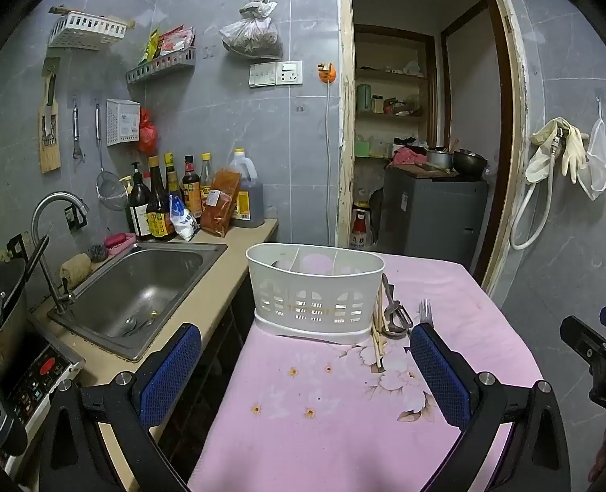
Estimate the extra distance from the camera to the spot at pixel <285, 139> compared with the spot at pixel <408, 355>. Use centimeters. Just the number. -> 42.2
Could you estimate how far the spot at pixel <335, 346> is from the camera in centimeters? Just the number. -> 33.7
How far does the spot at pixel <280, 149> lie from the point of view of this shot in centimeters? Just the number. -> 74.4
distance camera the spot at pixel <113, 190>
Use centimeters. Just the number. -> 62.4
How far away does the spot at pixel <442, 93> sit from the point where this was shot in centimeters? Just the number. -> 142.2
